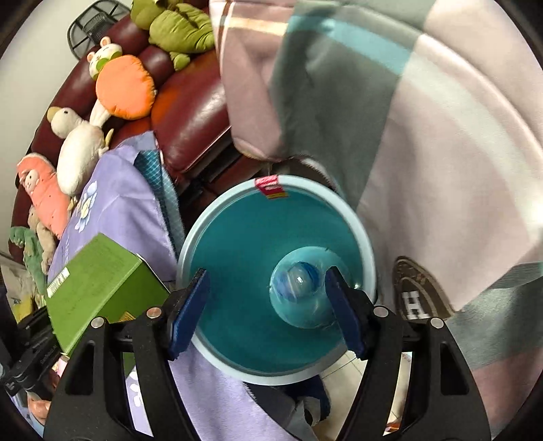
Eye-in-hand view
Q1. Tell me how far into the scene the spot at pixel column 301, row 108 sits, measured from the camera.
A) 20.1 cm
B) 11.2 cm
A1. A) 20.1 cm

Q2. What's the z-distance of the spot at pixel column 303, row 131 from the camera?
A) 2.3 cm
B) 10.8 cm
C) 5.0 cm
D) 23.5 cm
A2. D) 23.5 cm

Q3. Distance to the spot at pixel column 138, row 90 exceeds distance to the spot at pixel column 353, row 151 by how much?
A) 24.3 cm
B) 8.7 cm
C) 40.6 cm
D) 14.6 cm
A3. C) 40.6 cm

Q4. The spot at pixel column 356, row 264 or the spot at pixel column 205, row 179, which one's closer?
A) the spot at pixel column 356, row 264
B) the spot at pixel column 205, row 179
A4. A) the spot at pixel column 356, row 264

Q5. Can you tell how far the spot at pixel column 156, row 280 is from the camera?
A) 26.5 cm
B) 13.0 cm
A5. B) 13.0 cm

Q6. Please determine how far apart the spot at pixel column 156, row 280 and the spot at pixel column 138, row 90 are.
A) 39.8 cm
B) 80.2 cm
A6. B) 80.2 cm

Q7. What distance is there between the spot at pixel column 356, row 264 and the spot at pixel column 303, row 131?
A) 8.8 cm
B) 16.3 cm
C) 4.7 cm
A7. B) 16.3 cm

